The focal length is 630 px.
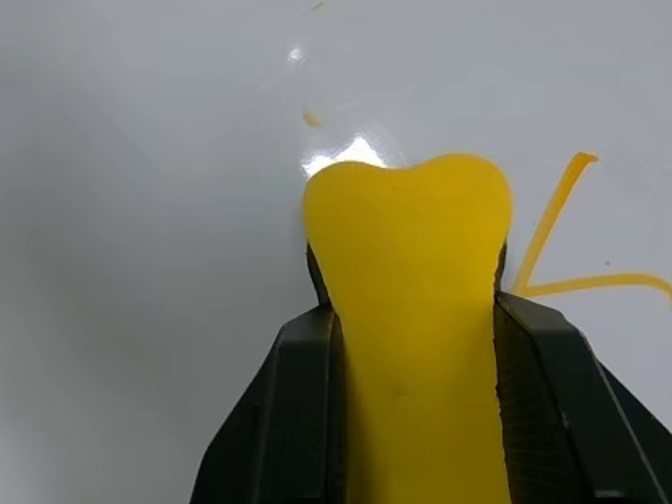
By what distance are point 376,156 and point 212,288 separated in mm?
42

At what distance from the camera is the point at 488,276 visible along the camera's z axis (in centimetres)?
9.9

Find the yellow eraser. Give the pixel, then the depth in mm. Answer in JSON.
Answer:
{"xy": [410, 253], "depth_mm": 100}

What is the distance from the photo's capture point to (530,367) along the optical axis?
0.076 metres

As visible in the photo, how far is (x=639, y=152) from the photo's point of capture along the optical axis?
0.405 feet

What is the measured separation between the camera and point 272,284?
0.120 m

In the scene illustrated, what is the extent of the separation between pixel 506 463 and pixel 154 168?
0.290ft

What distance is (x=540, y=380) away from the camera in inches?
2.85

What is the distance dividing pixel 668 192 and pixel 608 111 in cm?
2.0

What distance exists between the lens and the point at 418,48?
0.449 ft

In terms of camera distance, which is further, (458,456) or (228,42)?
(228,42)

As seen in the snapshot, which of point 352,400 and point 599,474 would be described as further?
point 352,400

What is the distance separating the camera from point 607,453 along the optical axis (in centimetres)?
6.3

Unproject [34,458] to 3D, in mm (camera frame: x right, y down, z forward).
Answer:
(-52, 36, 110)

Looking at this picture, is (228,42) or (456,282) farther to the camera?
(228,42)

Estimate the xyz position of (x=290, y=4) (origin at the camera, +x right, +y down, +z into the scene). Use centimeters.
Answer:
(-1.0, -5.5, 14.2)

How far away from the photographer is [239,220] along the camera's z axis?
126mm
